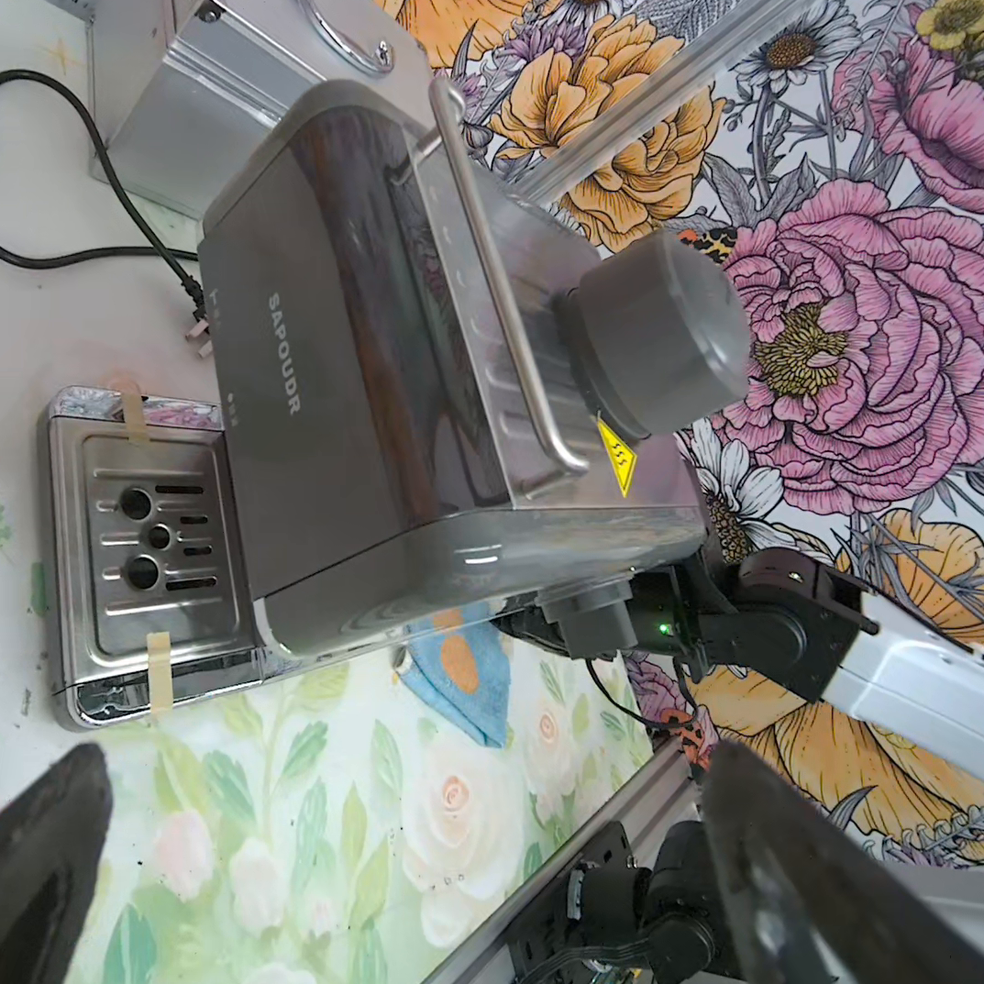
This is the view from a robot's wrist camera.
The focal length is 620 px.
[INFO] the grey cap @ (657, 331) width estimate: 6.8 centimetres
